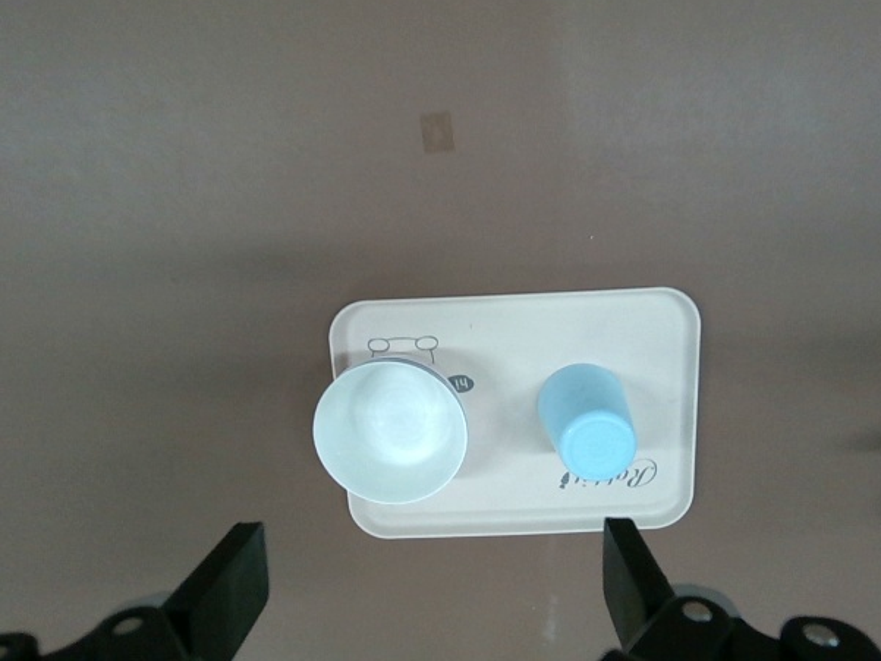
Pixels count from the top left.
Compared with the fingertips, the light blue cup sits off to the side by 0.089 m right.
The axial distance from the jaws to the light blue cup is 0.240 m.
